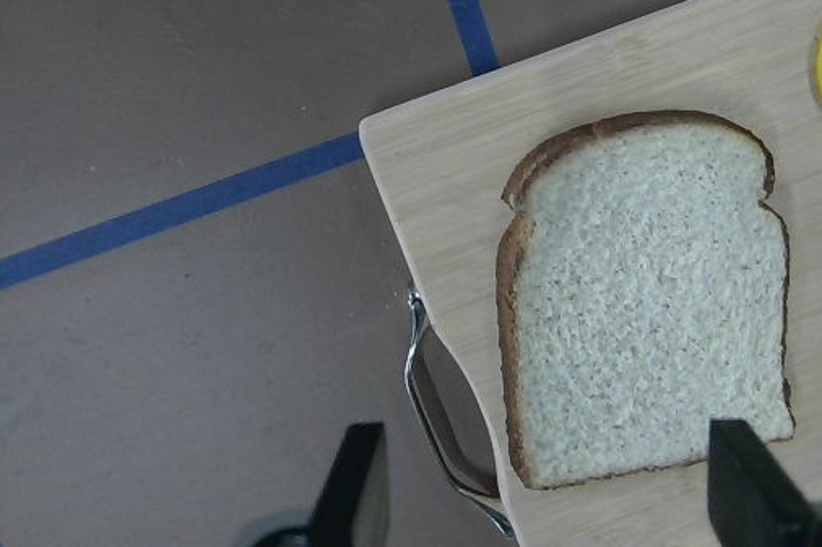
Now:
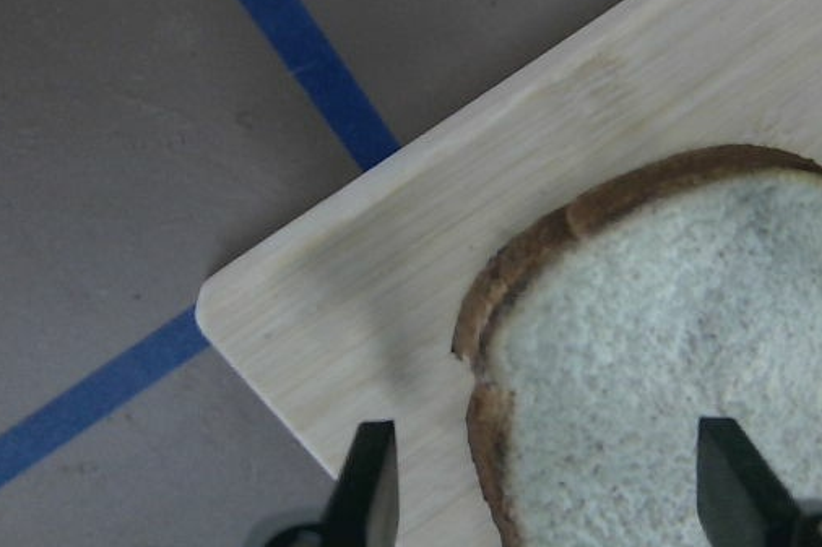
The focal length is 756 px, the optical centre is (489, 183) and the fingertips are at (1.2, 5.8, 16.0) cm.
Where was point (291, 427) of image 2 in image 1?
[392, 219]
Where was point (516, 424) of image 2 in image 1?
[531, 245]
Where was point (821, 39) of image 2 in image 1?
[774, 62]
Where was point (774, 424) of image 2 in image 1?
[692, 302]
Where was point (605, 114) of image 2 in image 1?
[629, 72]
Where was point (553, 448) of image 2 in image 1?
[549, 272]
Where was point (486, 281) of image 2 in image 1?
[534, 153]
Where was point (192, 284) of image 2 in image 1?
[355, 119]
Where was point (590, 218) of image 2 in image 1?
[606, 127]
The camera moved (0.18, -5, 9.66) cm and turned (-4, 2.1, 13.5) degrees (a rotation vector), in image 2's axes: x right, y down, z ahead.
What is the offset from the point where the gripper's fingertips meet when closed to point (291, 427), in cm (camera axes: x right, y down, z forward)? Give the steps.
In image 1: (392, 219)
Lens distortion: small
Without the rotation = (392, 219) rotated by (4, -2.1, -13.5) degrees = (369, 192)
Shift in y = 192 - 427 = -235 px
Pixels from centre = 192 - 183 = 9 px
Depth = (focal length * move down - pixels from centre * move ahead) / shift = (756 * (-5) - 9 * 9.66) / (-235) = (-3780 - 86.94) / (-235) = -3866.94 / (-235) = 16.5 cm
Right of the camera = (x - centre x) * depth / focal length = (291 - 489) * 16.5 / 756 = -4.3 cm
Down from the camera = (y - centre y) * depth / focal length = (427 - 183) * 16.5 / 756 = 5.3 cm
From the fingertips = (right, down, depth) - fingertips = (-4.3, 5.3, 16.5) - (1.2, 5.8, 16.0) = (-5.5, -0.5, 0.5) cm
If I closed now, would that point be between the fingertips? no
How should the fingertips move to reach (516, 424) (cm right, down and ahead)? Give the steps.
In image 1: (531, 245)
Lens distortion: small
Without the rotation = (531, 245) rotated by (4, -2.1, -13.5) degrees = (510, 184)
Shift in y = 184 - 424 = -240 px
Pixels from centre = 184 - 183 = 1 px
Depth = (focal length * move down - pixels from centre * move ahead) / shift = (756 * (-5) - 1 * 9.66) / (-240) = (-3780 - 9.66) / (-240) = -3789.66 / (-240) = 15.8 cm
Right of the camera = (x - centre x) * depth / focal length = (516 - 489) * 15.8 / 756 = 0.6 cm
Down from the camera = (y - centre y) * depth / focal length = (424 - 183) * 15.8 / 756 = 5.0 cm
From the fingertips = (right, down, depth) - fingertips = (0.6, 5.0, 15.8) - (1.2, 5.8, 16.0) = (-0.6, -0.8, -0.2) cm
If I closed now, would that point be between the fingertips? yes
